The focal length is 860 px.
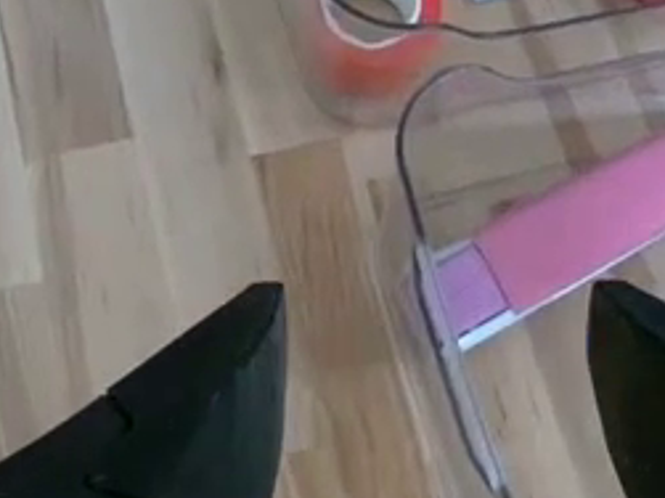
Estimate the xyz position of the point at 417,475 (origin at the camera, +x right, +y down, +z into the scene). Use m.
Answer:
(0.032, 0.085, 0.334)

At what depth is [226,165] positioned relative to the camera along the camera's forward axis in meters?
0.356

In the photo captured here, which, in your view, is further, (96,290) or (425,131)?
(425,131)

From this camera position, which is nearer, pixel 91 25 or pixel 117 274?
pixel 117 274

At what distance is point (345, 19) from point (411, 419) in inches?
6.32

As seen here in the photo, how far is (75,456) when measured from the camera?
0.219 ft

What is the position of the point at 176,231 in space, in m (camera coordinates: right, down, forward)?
(-0.062, -0.008, 0.347)

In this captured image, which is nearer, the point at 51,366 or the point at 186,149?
the point at 51,366

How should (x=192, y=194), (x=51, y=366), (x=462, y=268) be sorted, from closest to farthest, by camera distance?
(x=462, y=268) < (x=51, y=366) < (x=192, y=194)

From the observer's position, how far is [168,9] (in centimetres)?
37.0

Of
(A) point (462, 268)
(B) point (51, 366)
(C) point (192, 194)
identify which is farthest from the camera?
(C) point (192, 194)

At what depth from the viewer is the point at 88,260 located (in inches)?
13.35

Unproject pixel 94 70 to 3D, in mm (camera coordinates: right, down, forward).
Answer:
(-99, -75, 359)

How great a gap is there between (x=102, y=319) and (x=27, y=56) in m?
0.115

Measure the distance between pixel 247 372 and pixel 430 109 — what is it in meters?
0.302

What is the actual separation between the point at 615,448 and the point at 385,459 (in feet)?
0.792

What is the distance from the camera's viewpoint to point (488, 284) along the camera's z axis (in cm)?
30.2

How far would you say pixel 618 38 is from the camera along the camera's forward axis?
0.395 m

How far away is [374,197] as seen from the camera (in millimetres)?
361

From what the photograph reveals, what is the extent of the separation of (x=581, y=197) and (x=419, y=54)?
97 millimetres

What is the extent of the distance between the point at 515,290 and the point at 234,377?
0.230 metres

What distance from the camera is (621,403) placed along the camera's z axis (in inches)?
3.83

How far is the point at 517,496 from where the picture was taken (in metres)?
0.336
